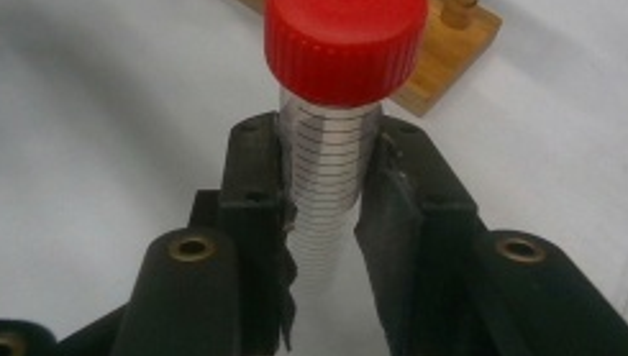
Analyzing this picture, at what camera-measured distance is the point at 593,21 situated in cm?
29.7

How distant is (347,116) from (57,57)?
0.226 meters

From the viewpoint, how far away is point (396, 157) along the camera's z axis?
89mm

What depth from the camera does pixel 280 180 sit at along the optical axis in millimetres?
85

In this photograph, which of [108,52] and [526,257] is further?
[108,52]

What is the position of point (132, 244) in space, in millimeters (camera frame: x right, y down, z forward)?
(-70, 25, 211)

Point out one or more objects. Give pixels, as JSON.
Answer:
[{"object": "red-capped clear plastic tube", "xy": [331, 134]}]

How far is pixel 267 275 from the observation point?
0.078 meters

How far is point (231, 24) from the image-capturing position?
276 millimetres

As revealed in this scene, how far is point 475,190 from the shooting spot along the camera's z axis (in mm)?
237

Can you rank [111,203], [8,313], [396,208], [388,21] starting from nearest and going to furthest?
[388,21], [396,208], [8,313], [111,203]

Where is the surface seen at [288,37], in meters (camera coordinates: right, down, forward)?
(-0.003, -0.014, 0.054)

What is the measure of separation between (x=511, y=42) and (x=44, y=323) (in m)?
0.246

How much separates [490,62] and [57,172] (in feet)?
0.678

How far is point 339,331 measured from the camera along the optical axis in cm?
20.2

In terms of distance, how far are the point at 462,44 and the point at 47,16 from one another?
20.5 cm

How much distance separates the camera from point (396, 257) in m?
0.084

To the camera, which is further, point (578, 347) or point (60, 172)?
point (60, 172)
